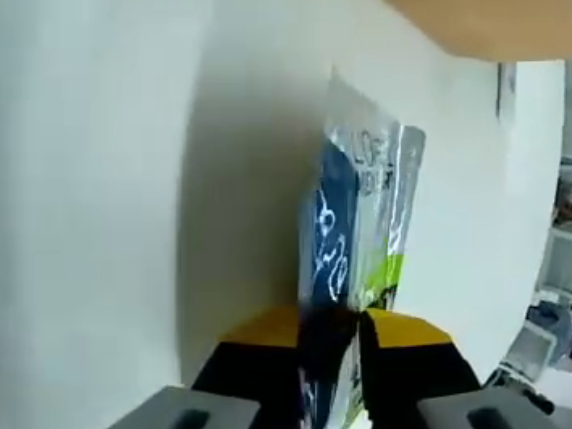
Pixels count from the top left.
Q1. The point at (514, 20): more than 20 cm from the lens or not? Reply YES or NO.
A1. NO

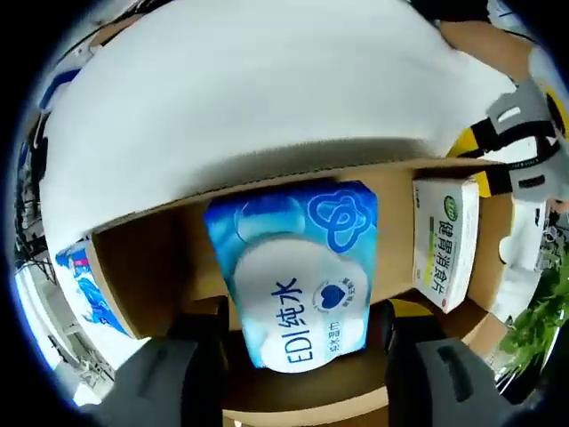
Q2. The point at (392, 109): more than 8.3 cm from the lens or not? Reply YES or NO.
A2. YES

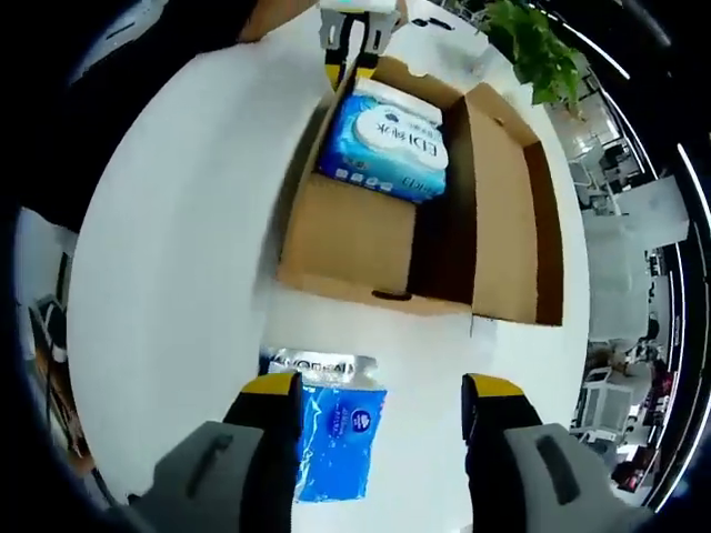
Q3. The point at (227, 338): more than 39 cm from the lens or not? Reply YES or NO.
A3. NO

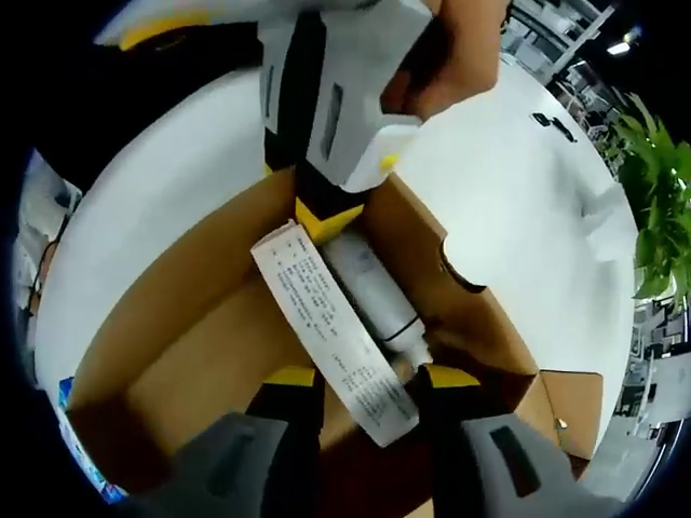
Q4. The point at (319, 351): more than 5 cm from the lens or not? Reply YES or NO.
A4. YES

